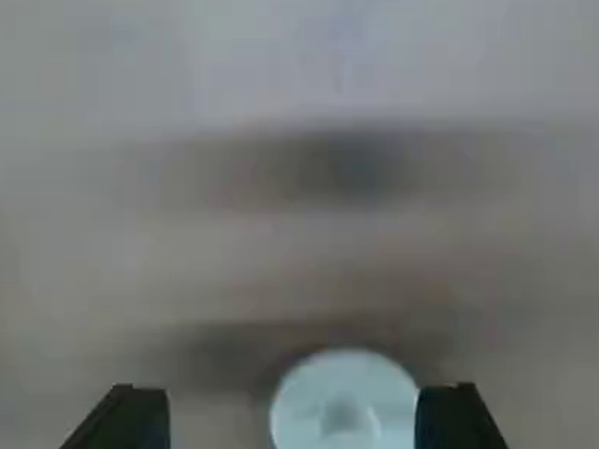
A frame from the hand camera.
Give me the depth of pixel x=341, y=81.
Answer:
0.207 m
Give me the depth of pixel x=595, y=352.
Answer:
0.222 m
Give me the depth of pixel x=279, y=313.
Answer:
0.228 m
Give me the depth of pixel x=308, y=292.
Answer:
0.225 m
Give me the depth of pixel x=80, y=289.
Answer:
0.231 m
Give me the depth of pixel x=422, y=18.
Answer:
0.200 m
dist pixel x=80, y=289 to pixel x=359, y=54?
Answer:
0.139 m
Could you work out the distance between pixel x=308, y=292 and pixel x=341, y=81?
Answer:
0.080 m
